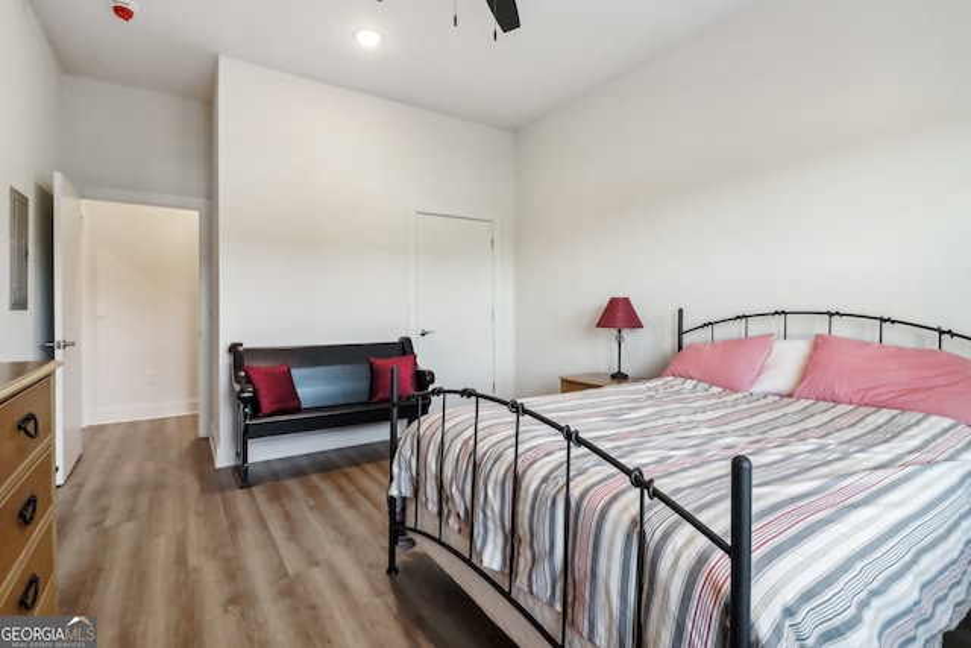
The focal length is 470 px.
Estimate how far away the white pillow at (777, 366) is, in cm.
242.4
